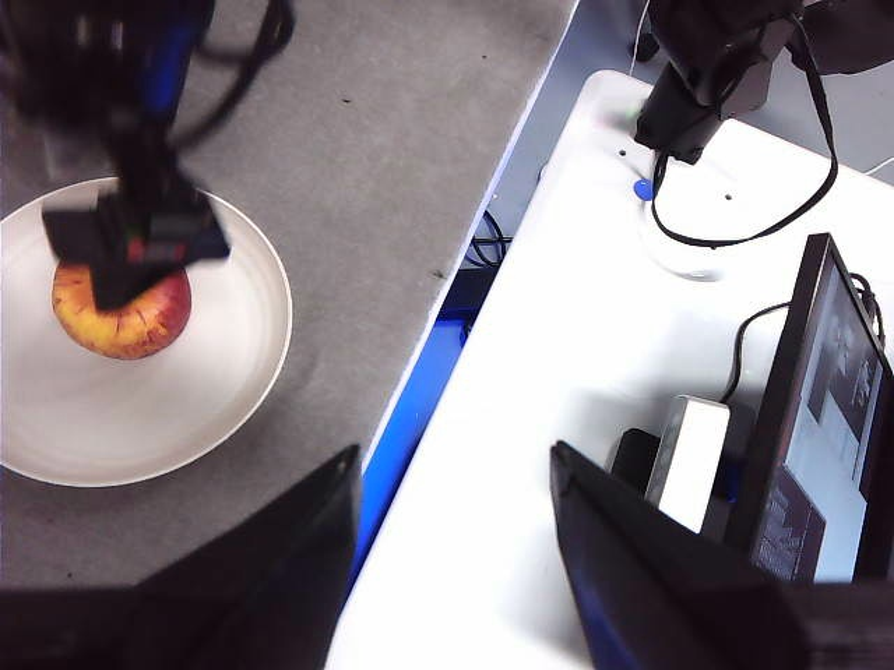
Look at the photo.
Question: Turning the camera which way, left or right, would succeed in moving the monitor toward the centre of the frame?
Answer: Right

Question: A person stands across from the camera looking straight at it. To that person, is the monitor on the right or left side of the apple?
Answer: Left

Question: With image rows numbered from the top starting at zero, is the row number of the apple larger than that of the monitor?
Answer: No

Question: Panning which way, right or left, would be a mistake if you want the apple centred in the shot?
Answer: Right

